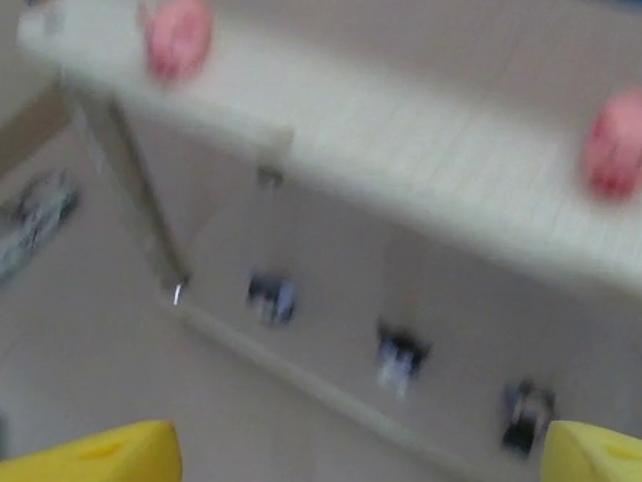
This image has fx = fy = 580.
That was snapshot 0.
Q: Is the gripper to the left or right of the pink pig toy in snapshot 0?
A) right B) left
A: B
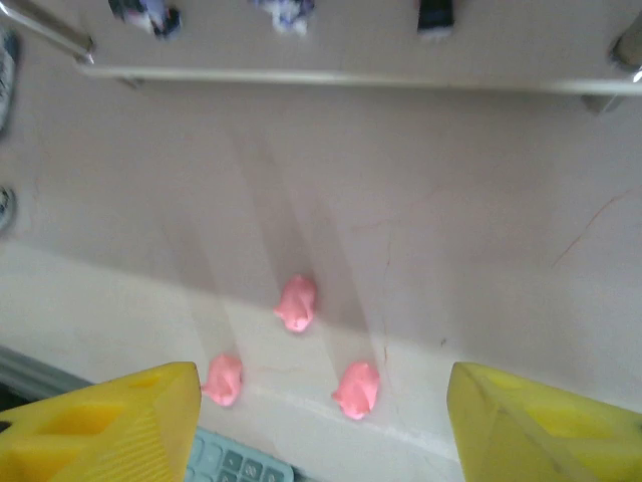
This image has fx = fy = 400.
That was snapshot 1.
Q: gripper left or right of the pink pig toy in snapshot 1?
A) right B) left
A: A
